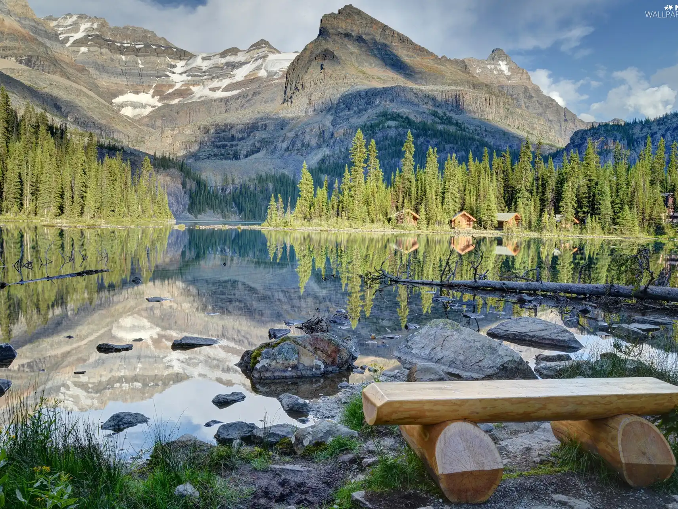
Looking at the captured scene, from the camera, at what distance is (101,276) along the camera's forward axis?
68.2 feet

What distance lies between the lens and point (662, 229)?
73119mm

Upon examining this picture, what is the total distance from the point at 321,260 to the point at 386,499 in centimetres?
2678

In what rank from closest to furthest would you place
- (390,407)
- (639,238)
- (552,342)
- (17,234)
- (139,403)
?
(390,407)
(139,403)
(552,342)
(17,234)
(639,238)

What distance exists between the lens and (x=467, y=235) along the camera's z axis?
2986 inches

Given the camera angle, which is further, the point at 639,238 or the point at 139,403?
the point at 639,238

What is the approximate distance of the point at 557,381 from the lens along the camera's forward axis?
14.6ft

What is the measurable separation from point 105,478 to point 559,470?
4254 mm

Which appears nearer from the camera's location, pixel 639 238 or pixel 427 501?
pixel 427 501

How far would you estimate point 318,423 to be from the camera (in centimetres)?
586

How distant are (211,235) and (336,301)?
56566 mm

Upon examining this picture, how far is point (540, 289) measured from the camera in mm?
17668

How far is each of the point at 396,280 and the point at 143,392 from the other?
583 inches

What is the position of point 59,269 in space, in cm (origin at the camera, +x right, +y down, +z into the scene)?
(-1372, 73, 2189)

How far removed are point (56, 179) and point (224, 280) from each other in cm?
7117

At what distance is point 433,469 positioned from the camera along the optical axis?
13.2 feet

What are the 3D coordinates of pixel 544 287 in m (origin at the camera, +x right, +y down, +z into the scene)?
(7.61, 1.23, 17.23)

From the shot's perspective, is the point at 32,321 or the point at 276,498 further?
the point at 32,321

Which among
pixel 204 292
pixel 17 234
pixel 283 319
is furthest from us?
pixel 17 234

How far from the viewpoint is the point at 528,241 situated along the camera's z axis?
5929cm

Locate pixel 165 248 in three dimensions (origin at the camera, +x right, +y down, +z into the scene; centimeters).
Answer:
(-1536, -54, 3986)

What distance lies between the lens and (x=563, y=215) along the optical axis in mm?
78052

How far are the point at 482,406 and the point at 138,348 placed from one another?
8.98m
